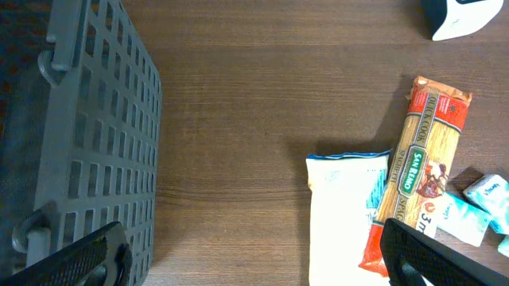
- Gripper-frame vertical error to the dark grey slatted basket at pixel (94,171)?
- 36 mm down.
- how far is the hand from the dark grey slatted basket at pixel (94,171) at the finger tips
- 165 mm.
